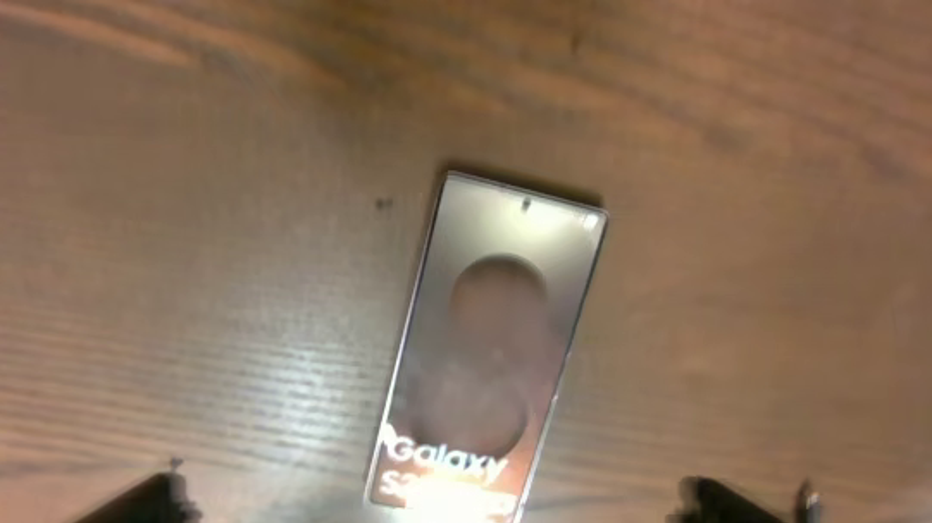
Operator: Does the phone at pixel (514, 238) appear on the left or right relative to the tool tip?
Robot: Right.
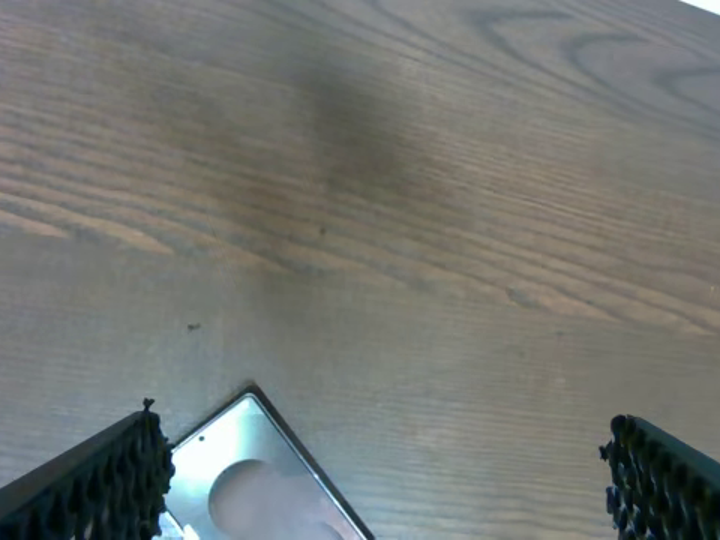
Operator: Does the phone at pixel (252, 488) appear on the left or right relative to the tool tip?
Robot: Left.
